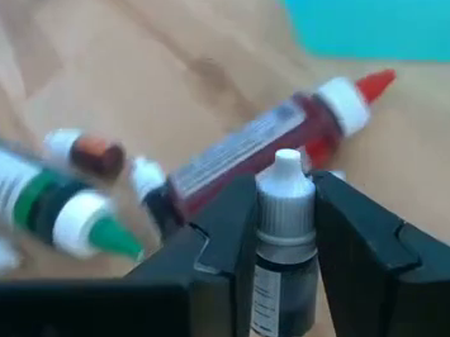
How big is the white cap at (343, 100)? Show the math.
Actual size ≈ 2.7 cm
Edges: (330, 80), (362, 128)
Size in pixels = sqrt((362 - 330)^2 + (128 - 80)^2) = 58 px
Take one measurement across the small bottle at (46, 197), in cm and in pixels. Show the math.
Actual size ≈ 2.9 cm
Edges: (29, 231), (59, 173)
Size in pixels = sqrt((59 - 29)^2 + (231 - 173)^2) = 65 px
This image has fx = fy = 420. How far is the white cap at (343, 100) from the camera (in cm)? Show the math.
Depth = focal length * actual size / size in pixels = 420 * 2.7 / 58 = 19.6 cm
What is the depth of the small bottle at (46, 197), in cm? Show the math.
Depth = focal length * actual size / size in pixels = 420 * 2.9 / 65 = 18.7 cm
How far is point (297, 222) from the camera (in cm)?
9.7
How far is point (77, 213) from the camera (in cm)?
18.6
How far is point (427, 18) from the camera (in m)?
0.191
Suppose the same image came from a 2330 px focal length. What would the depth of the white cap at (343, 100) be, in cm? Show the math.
Depth = focal length * actual size / size in pixels = 2330 * 2.7 / 58 = 108.5 cm
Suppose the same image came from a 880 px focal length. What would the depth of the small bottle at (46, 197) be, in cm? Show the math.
Depth = focal length * actual size / size in pixels = 880 * 2.9 / 65 = 39.3 cm
